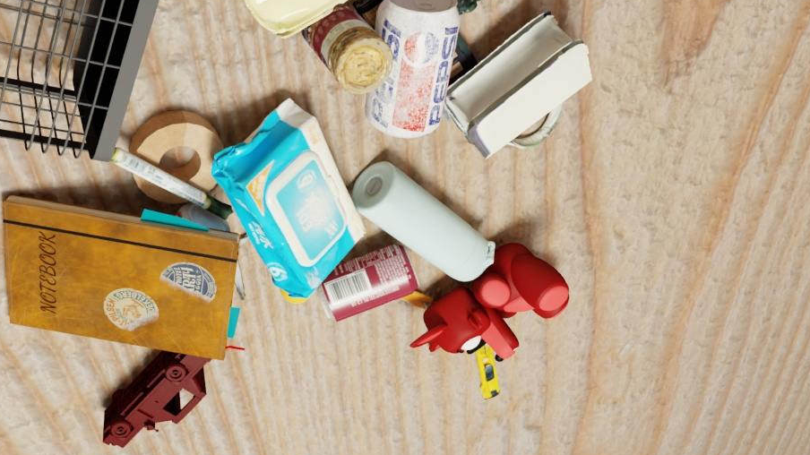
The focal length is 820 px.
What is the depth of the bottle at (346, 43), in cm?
76.7
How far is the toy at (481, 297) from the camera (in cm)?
104.8
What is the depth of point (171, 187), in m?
0.80
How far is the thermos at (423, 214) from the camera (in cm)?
96.2
